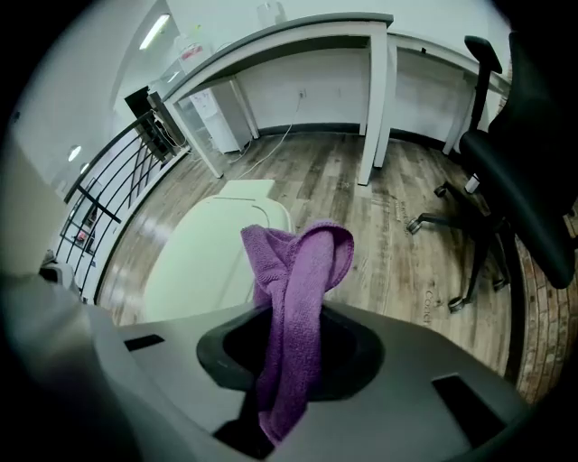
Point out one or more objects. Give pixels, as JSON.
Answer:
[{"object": "strip light", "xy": [155, 32]}, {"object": "white wall", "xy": [325, 87]}, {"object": "white desk", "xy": [372, 100]}, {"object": "black office chair", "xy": [510, 153]}, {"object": "black railing", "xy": [109, 193]}]

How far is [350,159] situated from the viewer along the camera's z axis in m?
0.824

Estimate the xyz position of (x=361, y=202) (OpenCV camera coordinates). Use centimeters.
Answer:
(35.1, -14.9, 62.9)

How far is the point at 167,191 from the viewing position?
1.271 metres

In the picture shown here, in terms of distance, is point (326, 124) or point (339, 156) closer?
point (339, 156)

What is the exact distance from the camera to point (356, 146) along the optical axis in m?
0.898

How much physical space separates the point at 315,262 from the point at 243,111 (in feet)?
5.451

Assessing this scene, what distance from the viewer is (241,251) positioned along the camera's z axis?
146mm

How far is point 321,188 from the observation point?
73.2 cm

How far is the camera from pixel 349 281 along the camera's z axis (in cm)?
46.5

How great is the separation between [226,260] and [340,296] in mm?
436

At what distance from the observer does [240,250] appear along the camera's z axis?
0.482ft

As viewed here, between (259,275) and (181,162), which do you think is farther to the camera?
(181,162)

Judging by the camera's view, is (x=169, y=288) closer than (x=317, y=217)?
Yes

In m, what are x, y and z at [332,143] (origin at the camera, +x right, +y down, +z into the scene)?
(0.342, -0.733, 0.978)

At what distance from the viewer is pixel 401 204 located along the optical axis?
22.72 inches

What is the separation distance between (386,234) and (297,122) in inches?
49.95

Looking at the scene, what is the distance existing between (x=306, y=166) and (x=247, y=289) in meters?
0.902
